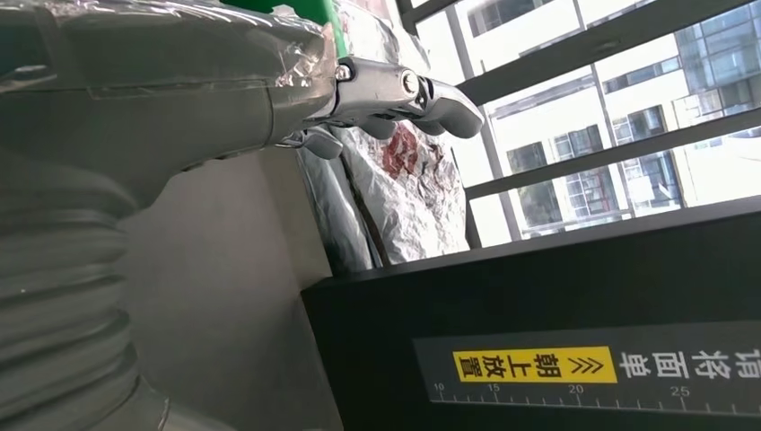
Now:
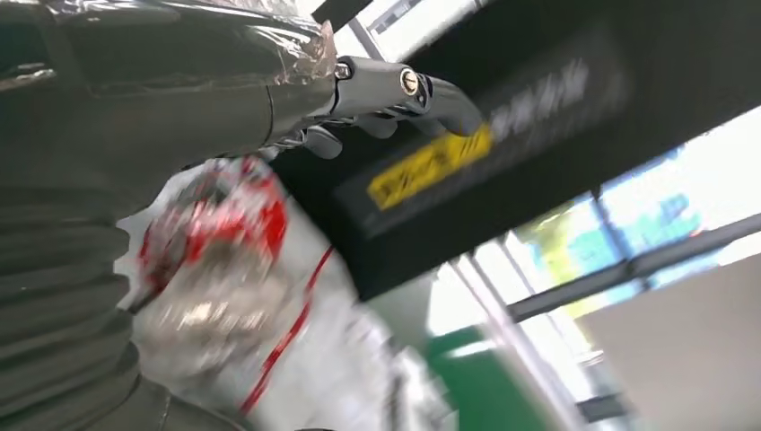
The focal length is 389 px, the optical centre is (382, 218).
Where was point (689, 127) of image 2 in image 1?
out of view
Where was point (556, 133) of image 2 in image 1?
[711, 406]
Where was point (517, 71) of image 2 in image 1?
[680, 318]
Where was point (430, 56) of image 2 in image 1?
[577, 259]
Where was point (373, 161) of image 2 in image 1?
[471, 331]
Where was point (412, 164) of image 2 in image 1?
[513, 354]
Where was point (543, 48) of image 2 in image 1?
[725, 308]
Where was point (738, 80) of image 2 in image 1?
out of view
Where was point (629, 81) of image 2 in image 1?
out of view
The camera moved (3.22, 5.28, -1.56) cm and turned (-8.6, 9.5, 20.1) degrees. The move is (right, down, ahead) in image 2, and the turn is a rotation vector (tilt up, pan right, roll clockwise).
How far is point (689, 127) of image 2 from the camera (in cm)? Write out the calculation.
In image 1: out of view, so can't triangulate
Estimated depth ~ 19.5 cm
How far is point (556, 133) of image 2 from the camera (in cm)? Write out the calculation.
In image 1: (711, 406)
Lens distortion: small
With the camera's turn undone = (711, 406) rotated by (8.6, -9.5, -20.1) degrees = (632, 229)
Parallax in y = 229 - 133 = 96 px
Pixels from centre = 229 - 218 = 11 px
Depth = (focal length * move down - pixels from centre * move ahead) / parallax = (389 * 5.28 - 11 * (-1.56)) / 96 = (2053.92 - (-17.16)) / 96 = 2071.08 / 96 = 21.6 cm
